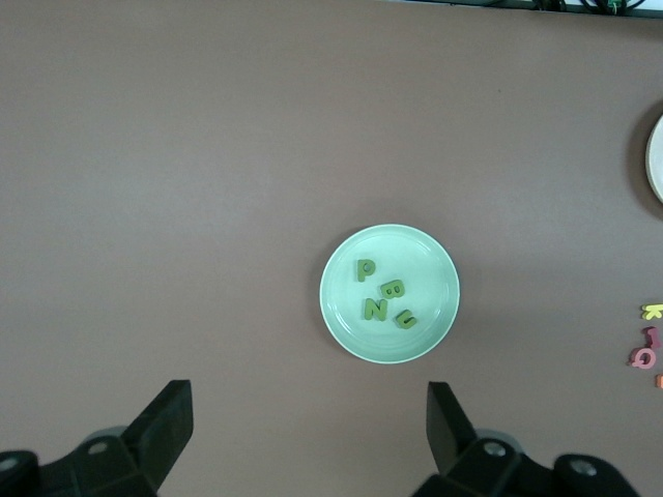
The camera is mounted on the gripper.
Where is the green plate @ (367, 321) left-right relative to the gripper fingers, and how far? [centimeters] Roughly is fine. Right: 6 centimetres
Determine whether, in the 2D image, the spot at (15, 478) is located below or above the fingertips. Below
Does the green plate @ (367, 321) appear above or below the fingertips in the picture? Above
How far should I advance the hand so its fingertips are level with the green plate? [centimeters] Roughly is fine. About 42 centimetres
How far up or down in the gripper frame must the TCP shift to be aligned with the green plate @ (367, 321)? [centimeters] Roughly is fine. Down: 8 centimetres
